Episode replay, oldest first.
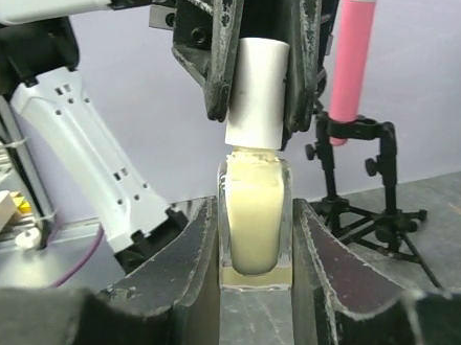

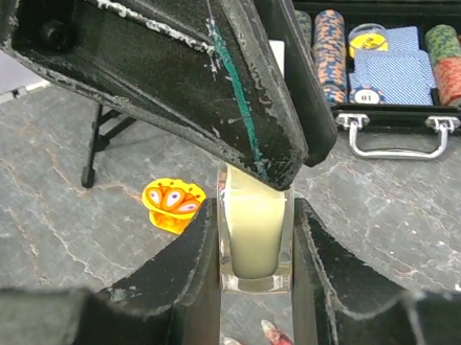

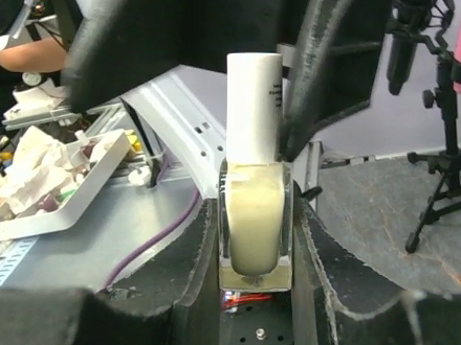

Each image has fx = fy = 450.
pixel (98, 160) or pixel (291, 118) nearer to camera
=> It looks like pixel (291, 118) is nearer.
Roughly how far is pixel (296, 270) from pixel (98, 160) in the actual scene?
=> It comes to 825 millimeters.
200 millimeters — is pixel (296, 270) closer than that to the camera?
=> Yes.
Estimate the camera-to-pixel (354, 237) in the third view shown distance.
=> I'd say 560 millimeters.
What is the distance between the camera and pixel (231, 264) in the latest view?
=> It's about 125 millimeters away.
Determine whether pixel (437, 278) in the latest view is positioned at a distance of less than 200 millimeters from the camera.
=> No.
